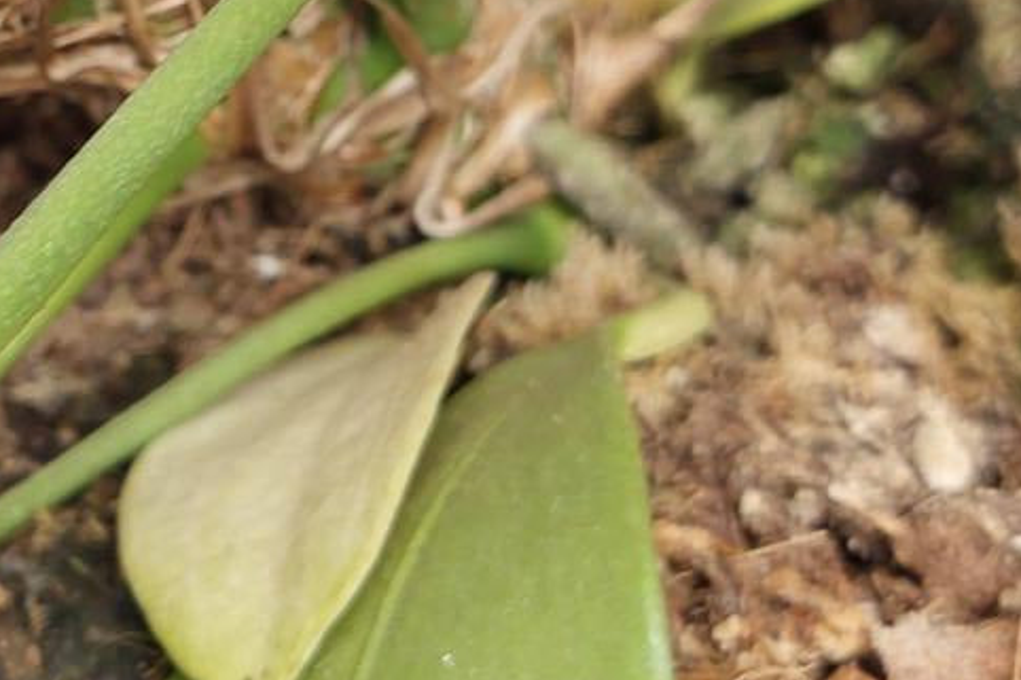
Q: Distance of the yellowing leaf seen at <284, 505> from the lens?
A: About 265 millimeters.
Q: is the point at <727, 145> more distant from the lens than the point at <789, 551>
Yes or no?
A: Yes.
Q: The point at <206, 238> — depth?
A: About 327 millimeters.
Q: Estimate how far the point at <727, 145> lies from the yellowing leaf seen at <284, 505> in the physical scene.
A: About 85 millimeters.
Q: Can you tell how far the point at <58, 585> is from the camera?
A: About 280 millimeters.
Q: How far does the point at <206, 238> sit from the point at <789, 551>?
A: About 80 millimeters.
